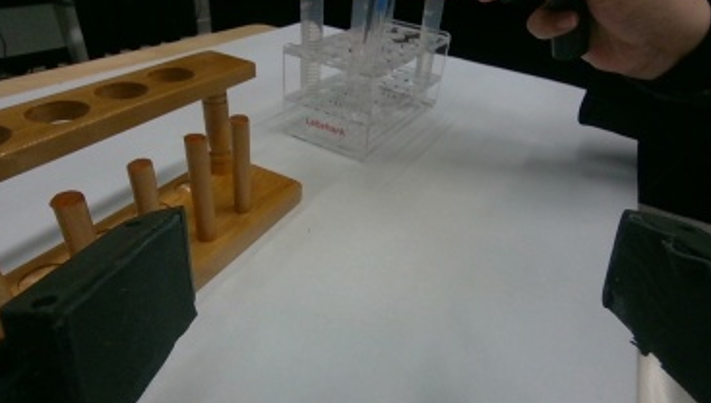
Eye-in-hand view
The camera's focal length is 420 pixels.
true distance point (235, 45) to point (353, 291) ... 446mm
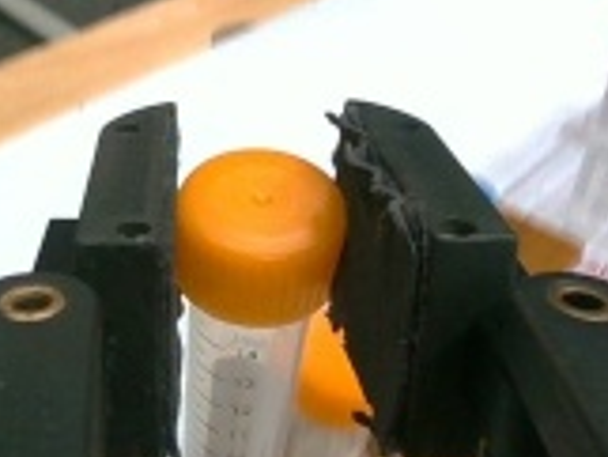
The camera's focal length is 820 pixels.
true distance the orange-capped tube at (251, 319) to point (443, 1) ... 507mm
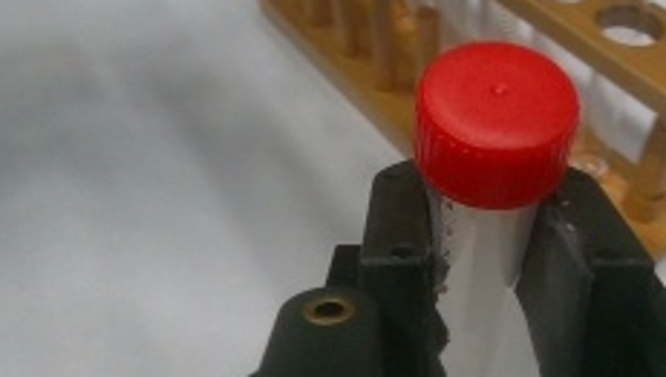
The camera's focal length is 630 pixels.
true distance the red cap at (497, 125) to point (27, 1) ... 388mm
